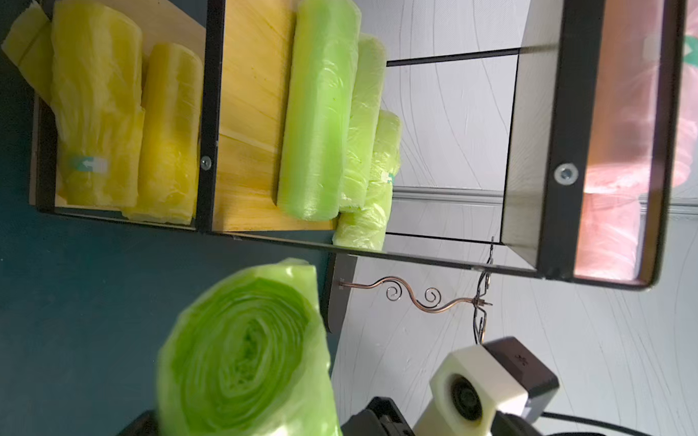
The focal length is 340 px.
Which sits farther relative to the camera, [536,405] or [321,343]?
[536,405]

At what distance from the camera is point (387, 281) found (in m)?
0.936

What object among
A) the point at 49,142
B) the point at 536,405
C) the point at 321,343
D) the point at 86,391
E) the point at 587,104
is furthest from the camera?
the point at 86,391

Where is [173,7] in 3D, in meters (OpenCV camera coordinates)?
(-0.174, -0.193, 0.341)

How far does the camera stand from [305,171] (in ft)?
0.736

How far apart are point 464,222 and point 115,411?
889 millimetres

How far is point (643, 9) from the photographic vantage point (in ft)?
0.439

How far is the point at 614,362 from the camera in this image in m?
0.765

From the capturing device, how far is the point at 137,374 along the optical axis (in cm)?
33.3

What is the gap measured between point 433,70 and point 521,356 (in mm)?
653

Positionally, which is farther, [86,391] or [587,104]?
[86,391]

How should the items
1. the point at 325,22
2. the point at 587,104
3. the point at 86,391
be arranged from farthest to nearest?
the point at 86,391
the point at 325,22
the point at 587,104

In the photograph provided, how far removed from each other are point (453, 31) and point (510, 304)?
597mm

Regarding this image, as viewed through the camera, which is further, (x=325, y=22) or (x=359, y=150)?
(x=359, y=150)

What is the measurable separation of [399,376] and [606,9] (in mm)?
825

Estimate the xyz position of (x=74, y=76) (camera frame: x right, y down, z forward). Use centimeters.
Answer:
(-18.2, -8.7, 22.4)

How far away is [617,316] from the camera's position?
0.803 m

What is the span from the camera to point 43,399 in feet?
0.840

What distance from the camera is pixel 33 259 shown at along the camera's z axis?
0.248 meters

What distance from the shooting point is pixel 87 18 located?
0.223 meters

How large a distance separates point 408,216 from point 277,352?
3.176ft

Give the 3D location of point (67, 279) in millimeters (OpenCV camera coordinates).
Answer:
(-233, 48, 270)

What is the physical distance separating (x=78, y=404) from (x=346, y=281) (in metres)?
0.592
